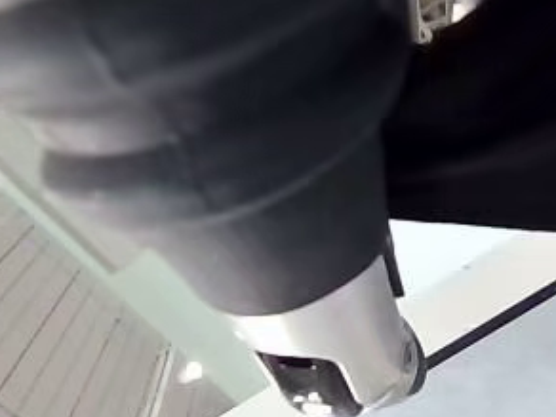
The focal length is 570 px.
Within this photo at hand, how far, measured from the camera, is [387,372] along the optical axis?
0.248ft

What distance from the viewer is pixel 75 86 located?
0.163 ft

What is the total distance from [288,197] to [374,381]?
0.108ft

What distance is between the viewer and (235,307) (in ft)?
0.21

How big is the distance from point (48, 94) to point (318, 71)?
2.2cm

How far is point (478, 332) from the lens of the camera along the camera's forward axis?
452 mm

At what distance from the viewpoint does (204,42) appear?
0.156 ft

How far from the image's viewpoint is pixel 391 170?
6.6cm

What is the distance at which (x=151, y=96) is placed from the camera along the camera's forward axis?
0.05 metres

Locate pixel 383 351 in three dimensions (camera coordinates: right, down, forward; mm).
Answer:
(13, 19, 73)

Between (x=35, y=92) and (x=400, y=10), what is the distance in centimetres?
3.4

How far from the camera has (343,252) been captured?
0.06m

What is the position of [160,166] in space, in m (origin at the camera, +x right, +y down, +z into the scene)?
(-0.010, -0.004, 0.053)

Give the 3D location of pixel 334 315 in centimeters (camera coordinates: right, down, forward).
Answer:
(0.6, 1.2, 6.5)

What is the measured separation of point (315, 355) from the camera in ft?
0.22

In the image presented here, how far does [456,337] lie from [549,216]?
1.383 feet
